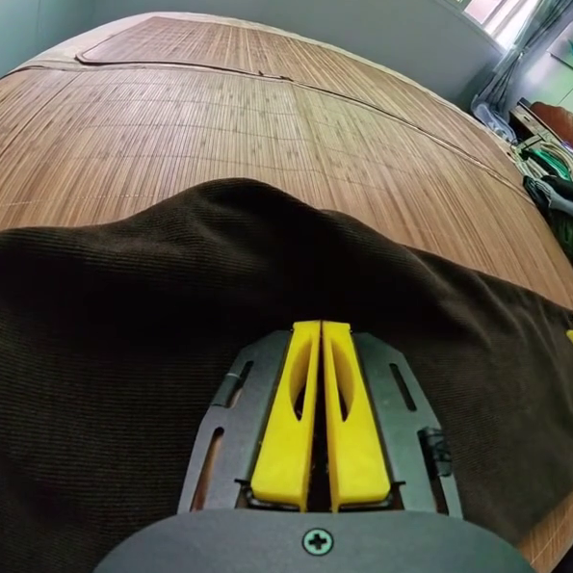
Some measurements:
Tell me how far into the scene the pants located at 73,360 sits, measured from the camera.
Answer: approximately 10.9cm
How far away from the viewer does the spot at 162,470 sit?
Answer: approximately 9.8cm
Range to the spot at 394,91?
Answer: approximately 72.4cm
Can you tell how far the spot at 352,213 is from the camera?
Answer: approximately 26.6cm
